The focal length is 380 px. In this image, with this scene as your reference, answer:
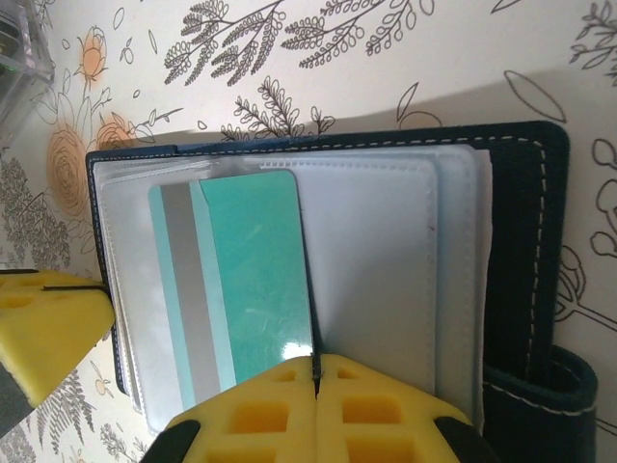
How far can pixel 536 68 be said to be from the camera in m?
0.067

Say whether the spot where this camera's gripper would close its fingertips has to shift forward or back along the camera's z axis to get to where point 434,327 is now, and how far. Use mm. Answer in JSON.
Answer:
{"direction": "back", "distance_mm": 17}

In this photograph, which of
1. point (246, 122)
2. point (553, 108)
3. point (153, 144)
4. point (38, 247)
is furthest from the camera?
point (38, 247)

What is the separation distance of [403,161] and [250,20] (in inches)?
2.43

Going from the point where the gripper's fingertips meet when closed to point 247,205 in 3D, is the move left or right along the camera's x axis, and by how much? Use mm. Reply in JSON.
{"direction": "left", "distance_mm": 18}

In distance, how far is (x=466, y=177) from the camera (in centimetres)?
6.7

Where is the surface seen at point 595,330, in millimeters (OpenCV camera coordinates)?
(52, 18, 68)

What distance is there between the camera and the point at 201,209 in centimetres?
10.5

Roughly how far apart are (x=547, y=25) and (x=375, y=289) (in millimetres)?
59

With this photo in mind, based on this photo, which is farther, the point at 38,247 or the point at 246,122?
the point at 38,247

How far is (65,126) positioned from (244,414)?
6.20 inches

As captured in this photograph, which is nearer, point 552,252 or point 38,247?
point 552,252

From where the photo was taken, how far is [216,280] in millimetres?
106

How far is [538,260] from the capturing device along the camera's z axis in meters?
0.069

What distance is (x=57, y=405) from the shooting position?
0.713ft

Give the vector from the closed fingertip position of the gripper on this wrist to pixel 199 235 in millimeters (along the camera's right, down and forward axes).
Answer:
(-33, -34, 13)

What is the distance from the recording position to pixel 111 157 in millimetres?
138

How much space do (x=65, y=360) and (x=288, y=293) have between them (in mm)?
96

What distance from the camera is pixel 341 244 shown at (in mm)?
86

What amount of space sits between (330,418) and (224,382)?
59mm

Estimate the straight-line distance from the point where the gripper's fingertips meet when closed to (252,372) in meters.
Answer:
0.022

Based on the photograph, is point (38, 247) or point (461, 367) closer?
point (461, 367)

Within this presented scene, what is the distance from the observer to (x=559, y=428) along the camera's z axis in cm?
6.9

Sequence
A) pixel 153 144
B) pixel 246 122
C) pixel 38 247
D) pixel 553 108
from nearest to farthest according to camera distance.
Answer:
1. pixel 553 108
2. pixel 246 122
3. pixel 153 144
4. pixel 38 247

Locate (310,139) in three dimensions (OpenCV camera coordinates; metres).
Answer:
(0.000, -0.022, 0.092)

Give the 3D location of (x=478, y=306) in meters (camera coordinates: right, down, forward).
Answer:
(0.032, 0.014, 0.072)

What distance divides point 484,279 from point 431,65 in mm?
45
